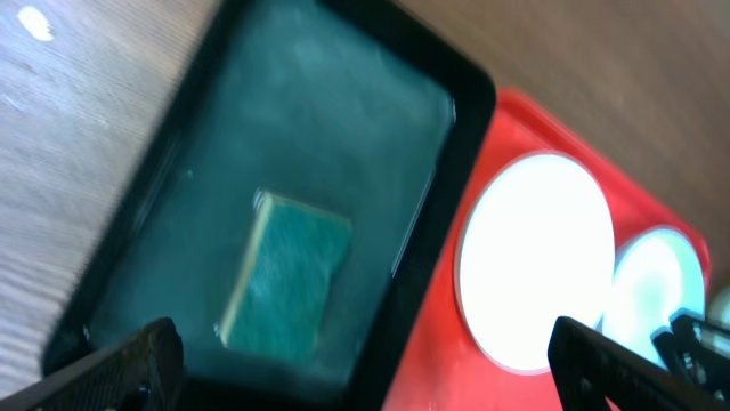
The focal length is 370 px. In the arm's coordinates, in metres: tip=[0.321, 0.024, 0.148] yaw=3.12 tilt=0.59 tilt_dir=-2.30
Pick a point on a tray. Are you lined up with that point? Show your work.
Tray: pixel (267, 129)
Going straight down, the gripper lands at: (274, 259)
Error right in the image ~ -0.001 m
Error up in the image ~ 0.080 m
Image right, in the arm's axes = (cos(yaw), sin(yaw)) = (cos(3.12), sin(3.12)) = (-1.000, 0.022)
Image up, in the arm's axes = (-sin(yaw), cos(yaw)) = (-0.022, -1.000)
Move = error right * image right + error up * image up = -0.001 * (-1.000, 0.022) + 0.080 * (-0.022, -1.000) = (-0.001, -0.080) m
Goal = tip + move = (0.321, 0.024) + (-0.001, -0.080) = (0.320, -0.056) m
Length of the move = sqrt((-0.001)**2 + (-0.080)**2) = 0.080 m
Lined up (within 0.02 m)? 0.080 >= 0.02, so no
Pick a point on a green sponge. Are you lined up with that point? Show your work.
Green sponge: pixel (300, 234)
Going straight down, the gripper lands at: (274, 259)
Error right in the image ~ 0.016 m
Error up in the image ~ 0.014 m
Image right, in the arm's axes = (cos(yaw), sin(yaw)) = (cos(3.12), sin(3.12)) = (-1.000, 0.022)
Image up, in the arm's axes = (-sin(yaw), cos(yaw)) = (-0.022, -1.000)
Move = error right * image right + error up * image up = 0.016 * (-1.000, 0.022) + 0.014 * (-0.022, -1.000) = (-0.016, -0.014) m
Goal = tip + move = (0.321, 0.024) + (-0.016, -0.014) = (0.305, 0.010) m
Length of the move = sqrt((-0.016)**2 + (-0.014)**2) = 0.021 m
Lined up (within 0.02 m)? 0.021 >= 0.02, so no
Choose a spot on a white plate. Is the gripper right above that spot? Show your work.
White plate: pixel (533, 264)
Going straight down, the gripper lands at: (274, 259)
Error right in the image ~ 0.237 m
Error up in the image ~ -0.022 m
Image right, in the arm's axes = (cos(yaw), sin(yaw)) = (cos(3.12), sin(3.12)) = (-1.000, 0.022)
Image up, in the arm's axes = (-sin(yaw), cos(yaw)) = (-0.022, -1.000)
Move = error right * image right + error up * image up = 0.237 * (-1.000, 0.022) + (-0.022) * (-0.022, -1.000) = (-0.237, 0.027) m
Goal = tip + move = (0.321, 0.024) + (-0.237, 0.027) = (0.084, 0.051) m
Length of the move = sqrt((-0.237)**2 + 0.027**2) = 0.239 m
Lined up (within 0.02 m)? 0.239 >= 0.02, so no
